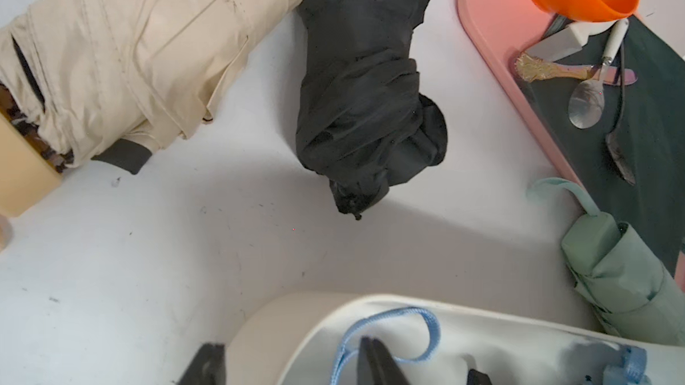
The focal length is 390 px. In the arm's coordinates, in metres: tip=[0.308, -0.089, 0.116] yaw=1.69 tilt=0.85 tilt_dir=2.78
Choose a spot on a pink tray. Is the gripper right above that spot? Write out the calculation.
Pink tray: at (503, 21)
Spot straight below the gripper: (191, 304)
Error right in the image ≈ 0.264 m
Error up in the image ≈ 0.210 m
Image right, in the arm's axes = (cos(yaw), sin(yaw)) = (cos(1.69), sin(1.69)) = (-0.119, 0.993)
Image up, in the arm's axes = (-sin(yaw), cos(yaw)) = (-0.993, -0.119)
Move = error right × image right + error up × image up = 0.264 × (-0.119, 0.993) + 0.210 × (-0.993, -0.119) = (-0.240, 0.237) m
New position = tip + move = (0.308, -0.089) + (-0.240, 0.237) = (0.068, 0.148) m
Distance to move = √((-0.240)² + 0.237²) = 0.337 m
Lined up (within 0.02 m)? 0.337 ≥ 0.02, so no
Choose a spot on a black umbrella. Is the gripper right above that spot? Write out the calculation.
Black umbrella: at (370, 128)
Spot straight below the gripper: (191, 304)
Error right in the image ≈ 0.069 m
Error up in the image ≈ 0.078 m
Image right, in the arm's axes = (cos(yaw), sin(yaw)) = (cos(1.69), sin(1.69)) = (-0.119, 0.993)
Image up, in the arm's axes = (-sin(yaw), cos(yaw)) = (-0.993, -0.119)
Move = error right × image right + error up × image up = 0.069 × (-0.119, 0.993) + 0.078 × (-0.993, -0.119) = (-0.086, 0.059) m
New position = tip + move = (0.308, -0.089) + (-0.086, 0.059) = (0.222, -0.030) m
Distance to move = √((-0.086)² + 0.059²) = 0.104 m
Lined up (within 0.02 m)? 0.104 ≥ 0.02, so no
